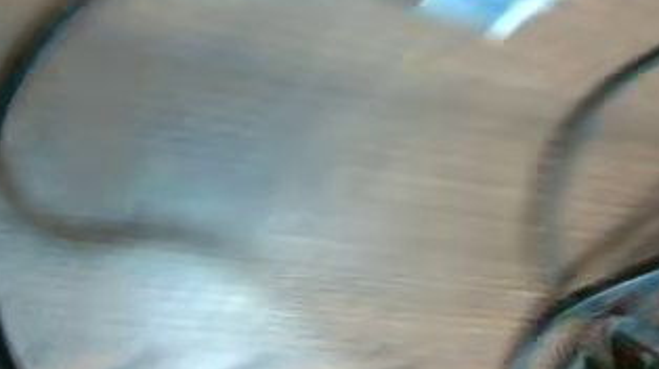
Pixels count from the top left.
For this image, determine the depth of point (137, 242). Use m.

About 0.182 m from the camera.

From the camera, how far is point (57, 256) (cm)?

Looks like 17.8 cm.

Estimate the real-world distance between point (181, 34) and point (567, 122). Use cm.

Looks like 11.1 cm.

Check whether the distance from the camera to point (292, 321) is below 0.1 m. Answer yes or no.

no

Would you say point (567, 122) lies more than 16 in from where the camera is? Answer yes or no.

no

